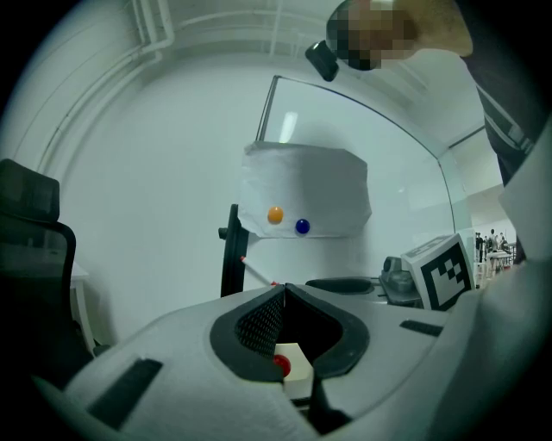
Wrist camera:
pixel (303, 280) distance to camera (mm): 246
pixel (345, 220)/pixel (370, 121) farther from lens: pixel (370, 121)
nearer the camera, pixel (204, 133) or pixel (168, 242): pixel (168, 242)
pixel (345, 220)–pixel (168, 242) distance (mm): 391
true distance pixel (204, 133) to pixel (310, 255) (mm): 392
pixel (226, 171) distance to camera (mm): 264
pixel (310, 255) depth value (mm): 255
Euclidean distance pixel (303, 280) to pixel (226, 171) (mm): 281
